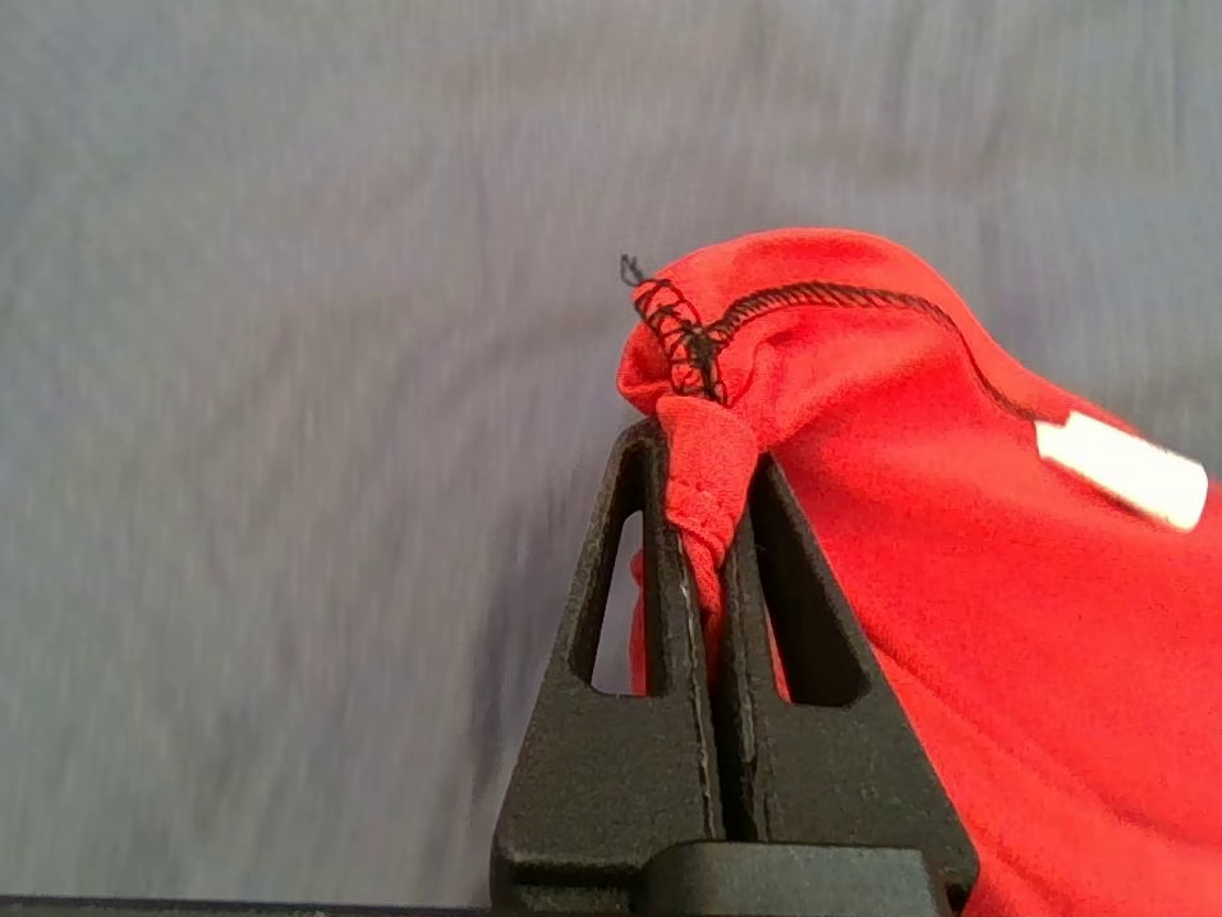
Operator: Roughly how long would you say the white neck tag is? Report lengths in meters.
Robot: 0.033
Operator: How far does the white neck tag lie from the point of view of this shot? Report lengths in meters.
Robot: 0.149
